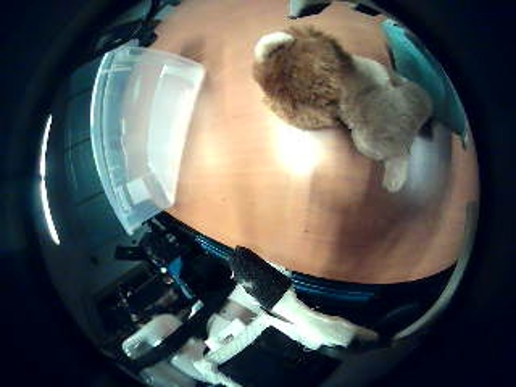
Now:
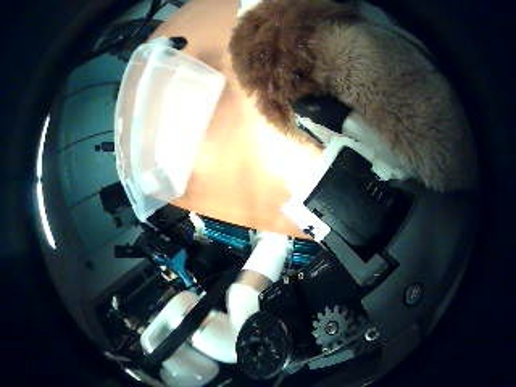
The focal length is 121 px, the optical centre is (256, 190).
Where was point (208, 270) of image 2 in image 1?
[204, 282]
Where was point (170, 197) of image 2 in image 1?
[160, 207]
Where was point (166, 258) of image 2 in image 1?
[164, 264]
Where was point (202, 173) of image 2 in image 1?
[189, 184]
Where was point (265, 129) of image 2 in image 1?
[255, 132]
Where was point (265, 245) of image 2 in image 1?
hidden
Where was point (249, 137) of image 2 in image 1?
[235, 143]
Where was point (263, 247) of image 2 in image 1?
hidden
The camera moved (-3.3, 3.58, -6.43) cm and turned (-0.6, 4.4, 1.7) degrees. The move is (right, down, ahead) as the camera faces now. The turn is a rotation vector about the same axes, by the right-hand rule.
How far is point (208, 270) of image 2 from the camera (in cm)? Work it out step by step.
In image 1: (204, 282)
Lens distortion: too large to triangulate
Estimated depth ≈ 51.5 cm
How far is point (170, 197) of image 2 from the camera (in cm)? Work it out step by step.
In image 1: (160, 207)
Lens distortion: too large to triangulate
Estimated depth ≈ 33.4 cm
